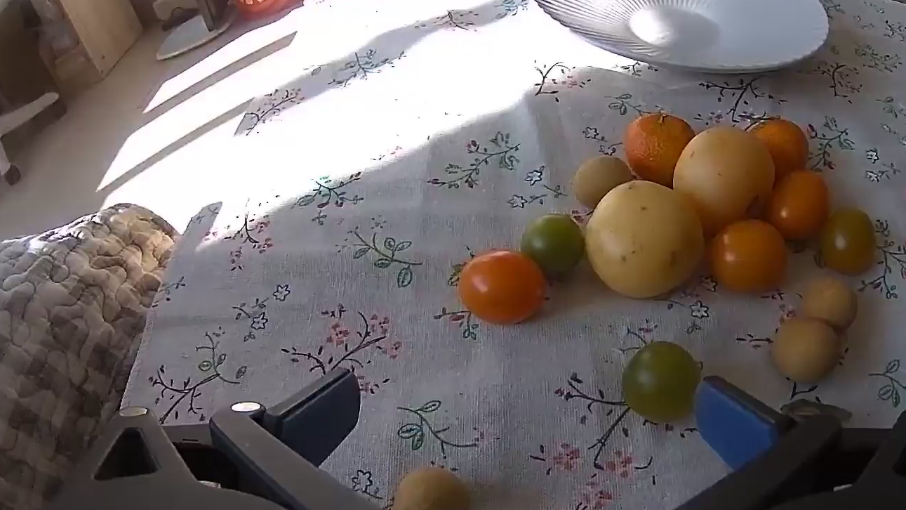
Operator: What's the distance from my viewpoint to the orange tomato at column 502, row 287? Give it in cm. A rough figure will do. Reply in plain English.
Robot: The camera sees the orange tomato at column 502, row 287 at a depth of 20 cm.
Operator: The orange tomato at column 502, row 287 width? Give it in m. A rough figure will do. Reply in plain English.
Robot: Edge to edge, the orange tomato at column 502, row 287 spans 0.04 m.
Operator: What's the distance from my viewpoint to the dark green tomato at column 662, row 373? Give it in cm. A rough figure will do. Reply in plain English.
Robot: The range from the camera to the dark green tomato at column 662, row 373 is 18 cm.
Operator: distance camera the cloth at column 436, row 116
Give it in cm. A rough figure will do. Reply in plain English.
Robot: Looking through the camera, the cloth at column 436, row 116 is about 30 cm away.
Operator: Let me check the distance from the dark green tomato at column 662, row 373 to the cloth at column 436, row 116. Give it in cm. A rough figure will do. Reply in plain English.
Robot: The distance from the dark green tomato at column 662, row 373 to the cloth at column 436, row 116 is 20 cm.
